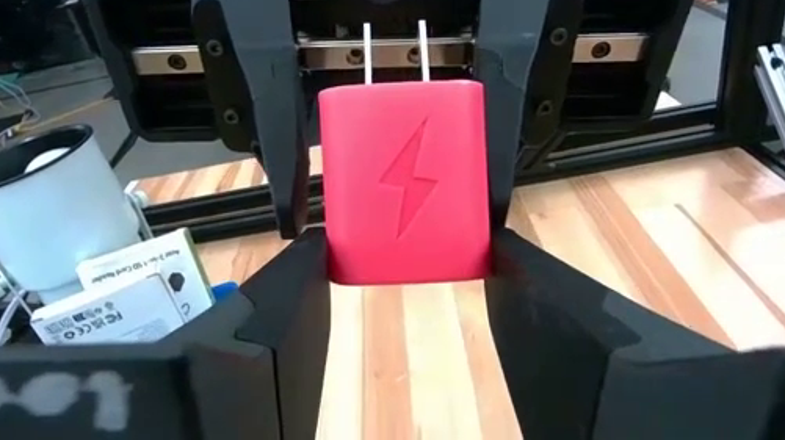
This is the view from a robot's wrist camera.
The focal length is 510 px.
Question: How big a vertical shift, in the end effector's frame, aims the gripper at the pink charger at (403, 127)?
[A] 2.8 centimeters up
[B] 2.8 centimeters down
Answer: A

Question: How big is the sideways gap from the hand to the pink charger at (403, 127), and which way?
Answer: 0.3 centimeters left

